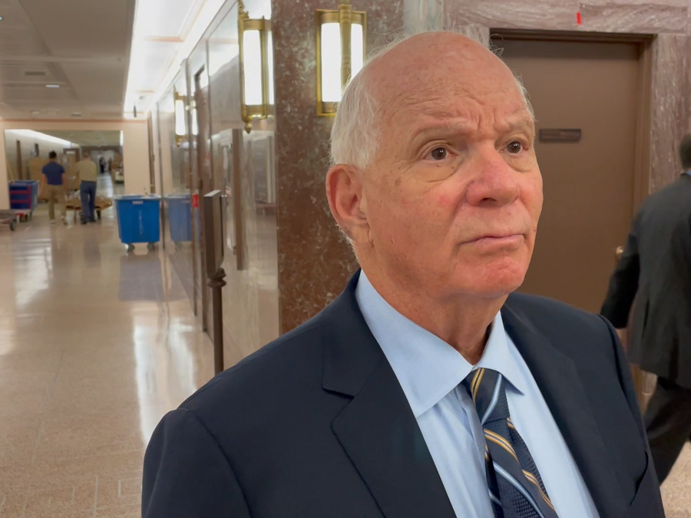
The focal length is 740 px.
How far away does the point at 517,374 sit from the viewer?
3.83ft

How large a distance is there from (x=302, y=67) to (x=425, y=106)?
9.08ft

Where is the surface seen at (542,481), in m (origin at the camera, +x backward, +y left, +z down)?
(-1.07, -0.29, 0.33)

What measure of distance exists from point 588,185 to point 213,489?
142 inches

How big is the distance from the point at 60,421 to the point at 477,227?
4485 mm

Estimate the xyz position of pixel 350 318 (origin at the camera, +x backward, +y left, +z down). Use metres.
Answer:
(-1.11, -0.01, 0.09)

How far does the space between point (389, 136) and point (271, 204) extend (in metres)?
2.91

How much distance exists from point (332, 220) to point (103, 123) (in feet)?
78.3

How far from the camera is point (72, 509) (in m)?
3.58

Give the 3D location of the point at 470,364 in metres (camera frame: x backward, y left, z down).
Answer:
(-1.11, -0.19, 0.16)

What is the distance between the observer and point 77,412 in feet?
16.4

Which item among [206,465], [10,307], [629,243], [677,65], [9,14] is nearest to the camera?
[206,465]

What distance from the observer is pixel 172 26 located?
881 centimetres

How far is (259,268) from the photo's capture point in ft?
15.0

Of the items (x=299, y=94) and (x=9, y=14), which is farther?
(x=9, y=14)

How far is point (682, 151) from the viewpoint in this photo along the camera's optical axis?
308 cm

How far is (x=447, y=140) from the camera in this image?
3.35 feet

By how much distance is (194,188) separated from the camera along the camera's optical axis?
8332 mm

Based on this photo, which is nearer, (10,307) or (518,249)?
(518,249)

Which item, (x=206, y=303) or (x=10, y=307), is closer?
(x=206, y=303)

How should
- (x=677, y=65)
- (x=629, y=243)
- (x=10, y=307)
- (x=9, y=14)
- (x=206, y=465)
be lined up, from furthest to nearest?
(x=10, y=307), (x=9, y=14), (x=677, y=65), (x=629, y=243), (x=206, y=465)

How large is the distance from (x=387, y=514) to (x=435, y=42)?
2.16 ft

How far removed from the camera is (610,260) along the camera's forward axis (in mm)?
4208
